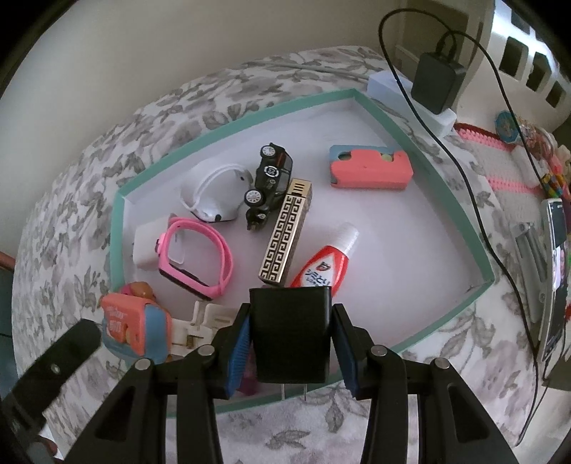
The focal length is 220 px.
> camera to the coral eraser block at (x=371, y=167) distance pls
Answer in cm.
about 15.8cm
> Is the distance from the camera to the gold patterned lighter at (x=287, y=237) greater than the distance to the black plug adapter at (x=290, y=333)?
yep
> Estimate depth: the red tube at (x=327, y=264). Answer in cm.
about 13.9cm
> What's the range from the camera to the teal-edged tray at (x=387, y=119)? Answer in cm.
about 16.9cm
